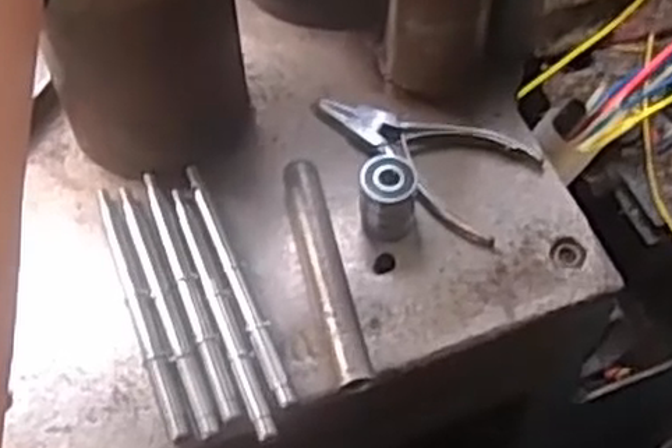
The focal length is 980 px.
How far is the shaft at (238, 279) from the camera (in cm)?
55.0
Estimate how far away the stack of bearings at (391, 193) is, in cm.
55.3
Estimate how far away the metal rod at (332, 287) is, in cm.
54.4
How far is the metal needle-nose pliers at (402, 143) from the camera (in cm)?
58.8
